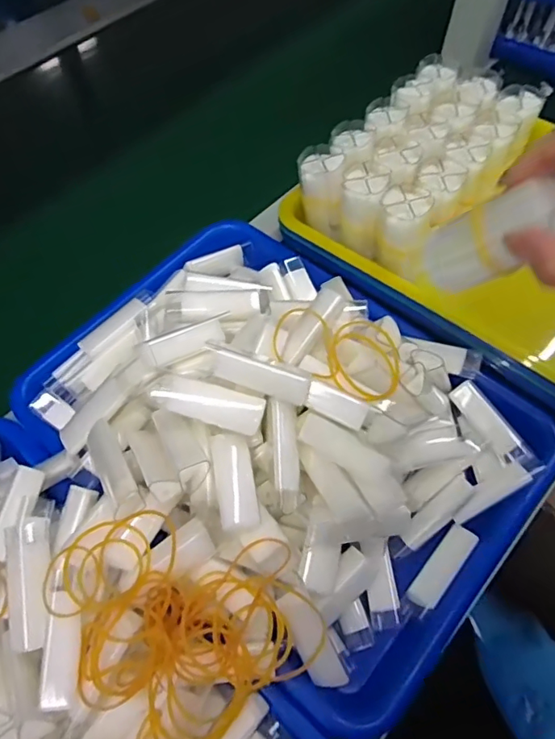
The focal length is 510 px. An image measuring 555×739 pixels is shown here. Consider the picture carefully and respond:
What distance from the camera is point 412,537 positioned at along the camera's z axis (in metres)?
0.323

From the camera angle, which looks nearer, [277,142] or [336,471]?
[336,471]

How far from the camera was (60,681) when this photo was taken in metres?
0.251

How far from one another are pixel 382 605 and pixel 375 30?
66.5 centimetres

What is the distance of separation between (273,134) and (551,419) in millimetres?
566

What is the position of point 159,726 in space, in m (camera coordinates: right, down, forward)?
(-0.055, 0.167, 0.234)

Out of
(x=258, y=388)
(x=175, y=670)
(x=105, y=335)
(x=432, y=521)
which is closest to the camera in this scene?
(x=175, y=670)

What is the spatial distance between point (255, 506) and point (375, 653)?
0.120m

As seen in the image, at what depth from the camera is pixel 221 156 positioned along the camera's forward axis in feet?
2.465

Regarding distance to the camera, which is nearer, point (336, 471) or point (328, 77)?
point (336, 471)

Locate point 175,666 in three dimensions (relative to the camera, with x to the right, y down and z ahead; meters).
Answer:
(-0.050, 0.144, 0.244)

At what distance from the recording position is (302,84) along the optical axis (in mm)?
711

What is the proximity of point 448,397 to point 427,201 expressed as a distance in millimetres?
142

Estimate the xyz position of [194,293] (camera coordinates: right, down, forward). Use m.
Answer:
(-0.058, -0.053, 0.358)

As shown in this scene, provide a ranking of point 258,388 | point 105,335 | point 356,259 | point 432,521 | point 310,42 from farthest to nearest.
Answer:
point 310,42 > point 356,259 > point 105,335 > point 432,521 > point 258,388

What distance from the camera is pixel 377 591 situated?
31.3 centimetres

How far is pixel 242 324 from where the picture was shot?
1.139 feet

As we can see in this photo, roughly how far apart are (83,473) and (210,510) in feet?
0.326

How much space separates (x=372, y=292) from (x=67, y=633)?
30.9cm

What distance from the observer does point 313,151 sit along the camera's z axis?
415 mm

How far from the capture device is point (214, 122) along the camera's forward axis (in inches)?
29.02

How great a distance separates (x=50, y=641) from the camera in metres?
0.255

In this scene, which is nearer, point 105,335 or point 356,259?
point 105,335
